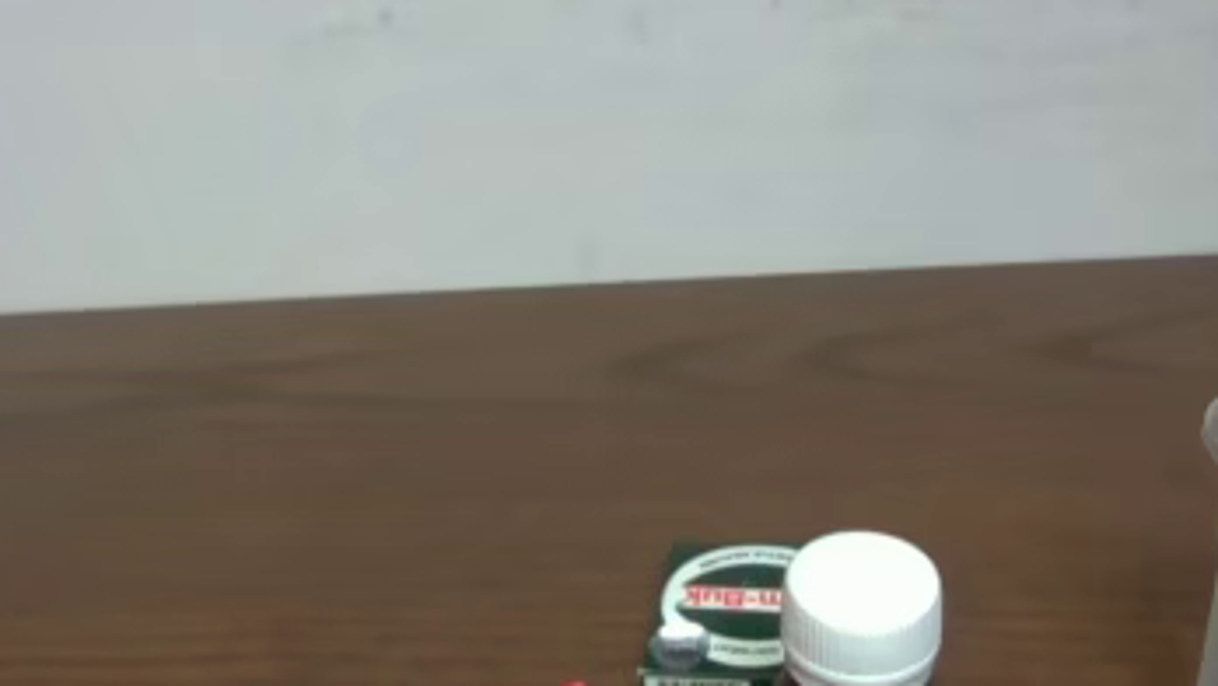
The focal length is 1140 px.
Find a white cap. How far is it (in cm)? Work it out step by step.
Location: (859, 579)
Opposite edges: (782, 619), (939, 619)
Size in the image = 939 − 782 = 157 px
Real size ≈ 2.9 cm
Distance = focal length × real size ÷ size in the image = 1140 × 2.9 ÷ 157 = 21.1 cm
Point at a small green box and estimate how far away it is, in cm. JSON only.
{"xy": [708, 666], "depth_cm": 32.4}
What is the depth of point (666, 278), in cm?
62.0
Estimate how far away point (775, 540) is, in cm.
41.3
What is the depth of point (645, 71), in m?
0.563
